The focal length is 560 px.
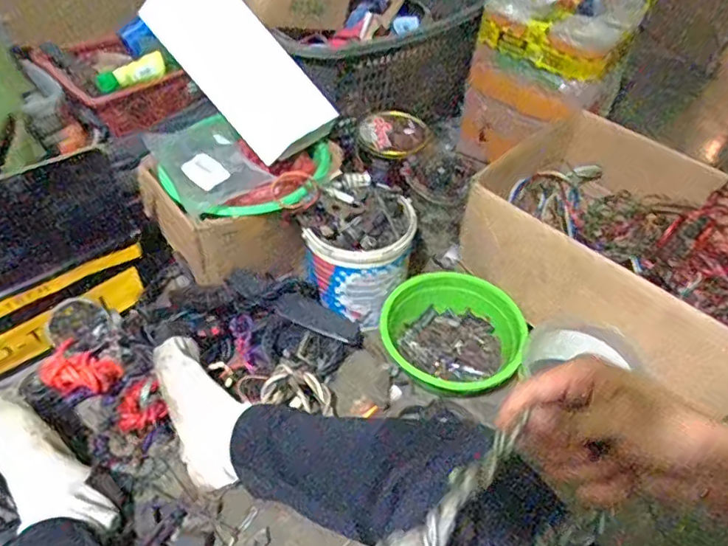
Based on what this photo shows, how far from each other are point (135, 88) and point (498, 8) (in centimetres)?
68.8

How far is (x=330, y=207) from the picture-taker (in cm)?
85.2

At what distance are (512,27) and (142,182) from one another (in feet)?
2.46

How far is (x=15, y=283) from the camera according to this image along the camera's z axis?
2.638 ft

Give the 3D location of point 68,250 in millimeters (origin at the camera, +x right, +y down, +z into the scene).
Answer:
(-442, -34, 833)

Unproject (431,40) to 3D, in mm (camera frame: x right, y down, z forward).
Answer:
(149, -508, 1220)

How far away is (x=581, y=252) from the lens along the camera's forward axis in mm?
805

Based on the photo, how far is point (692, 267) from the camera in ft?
2.91

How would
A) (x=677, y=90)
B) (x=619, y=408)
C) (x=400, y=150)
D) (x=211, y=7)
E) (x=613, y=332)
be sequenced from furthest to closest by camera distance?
1. (x=677, y=90)
2. (x=400, y=150)
3. (x=211, y=7)
4. (x=613, y=332)
5. (x=619, y=408)

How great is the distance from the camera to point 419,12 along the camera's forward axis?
1.24 metres

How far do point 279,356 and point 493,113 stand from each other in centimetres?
71.4

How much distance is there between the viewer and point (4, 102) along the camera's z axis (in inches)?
32.89

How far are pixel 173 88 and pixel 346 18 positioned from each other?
369mm

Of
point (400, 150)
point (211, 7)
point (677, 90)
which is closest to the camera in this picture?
point (211, 7)

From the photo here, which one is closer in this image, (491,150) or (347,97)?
(347,97)

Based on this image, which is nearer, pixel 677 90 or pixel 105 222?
pixel 105 222

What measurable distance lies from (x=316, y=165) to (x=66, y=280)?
0.44 meters

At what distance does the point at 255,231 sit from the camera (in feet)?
2.86

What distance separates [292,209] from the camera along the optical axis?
0.85 metres

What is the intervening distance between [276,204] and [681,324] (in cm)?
60.2

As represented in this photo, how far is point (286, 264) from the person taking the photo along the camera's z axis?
903 millimetres

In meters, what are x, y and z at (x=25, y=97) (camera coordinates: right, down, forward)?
(-0.517, -0.269, 0.852)
